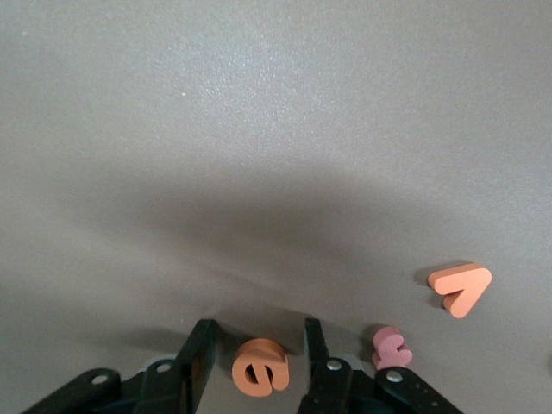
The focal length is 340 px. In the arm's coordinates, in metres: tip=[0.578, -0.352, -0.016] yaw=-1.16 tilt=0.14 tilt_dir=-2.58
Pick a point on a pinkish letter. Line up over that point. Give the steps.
Pinkish letter: pixel (392, 348)
Spot straight below the gripper: (257, 337)
Offset right in the picture ≈ 0.063 m
Offset up in the picture ≈ 0.000 m
Picture right, in the arm's axes = (cos(yaw), sin(yaw)) = (cos(-1.16), sin(-1.16)) = (0.399, -0.917)
Picture up, in the arm's axes = (-sin(yaw), cos(yaw)) = (0.917, 0.399)
Move = offset right × picture right + offset up × picture up = 0.063 × (0.399, -0.917) + 0.000 × (0.917, 0.399) = (0.025, -0.058) m
New position = tip + move = (0.578, -0.352) + (0.025, -0.058) = (0.603, -0.410) m
Length of the move = √(0.025² + (-0.058)²) = 0.063 m
Lined up to begin with (within 0.02 m)? 0.063 ≥ 0.02, so no
